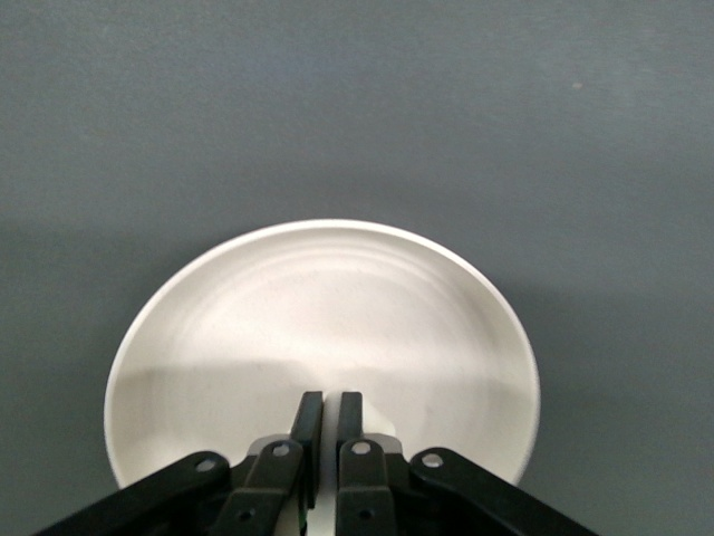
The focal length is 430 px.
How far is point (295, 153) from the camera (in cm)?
19.5
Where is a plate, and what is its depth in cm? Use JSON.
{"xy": [330, 306], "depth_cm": 19.1}
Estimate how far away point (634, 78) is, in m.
0.201
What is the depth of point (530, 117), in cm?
20.1
